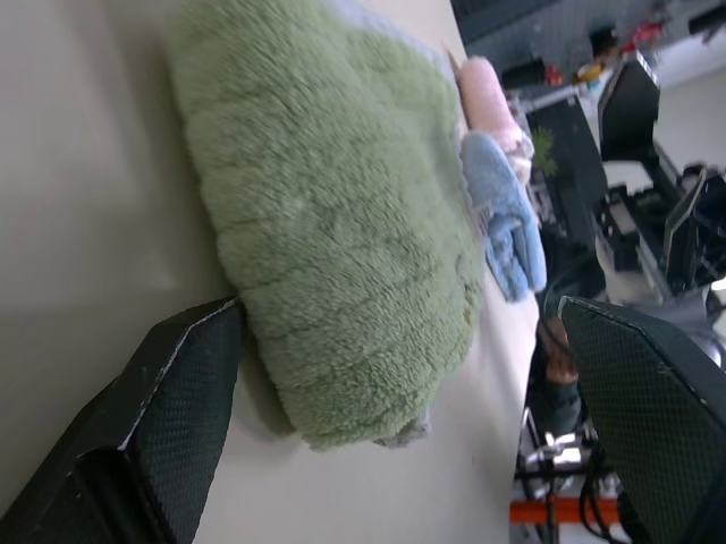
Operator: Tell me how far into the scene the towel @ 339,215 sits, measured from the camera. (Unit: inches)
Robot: It's 4 inches away.
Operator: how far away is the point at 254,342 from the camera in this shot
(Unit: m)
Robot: 0.10 metres, roughly.
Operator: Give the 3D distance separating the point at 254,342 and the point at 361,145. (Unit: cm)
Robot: I get 5 centimetres.
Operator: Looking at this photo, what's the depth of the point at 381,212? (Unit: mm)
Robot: The depth is 96 millimetres.
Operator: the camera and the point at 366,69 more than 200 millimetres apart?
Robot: no
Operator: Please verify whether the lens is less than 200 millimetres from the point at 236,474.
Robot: yes
